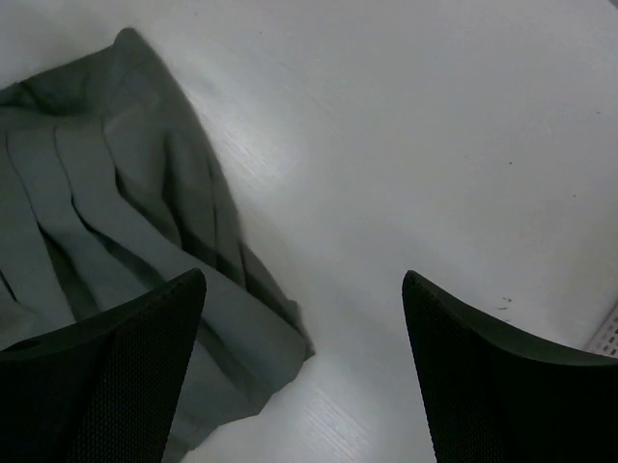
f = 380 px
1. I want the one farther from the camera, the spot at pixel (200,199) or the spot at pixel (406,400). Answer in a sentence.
The more distant is the spot at pixel (406,400).
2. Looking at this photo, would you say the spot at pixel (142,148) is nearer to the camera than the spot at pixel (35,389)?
No
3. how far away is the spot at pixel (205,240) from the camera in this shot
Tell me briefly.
34.1 cm.
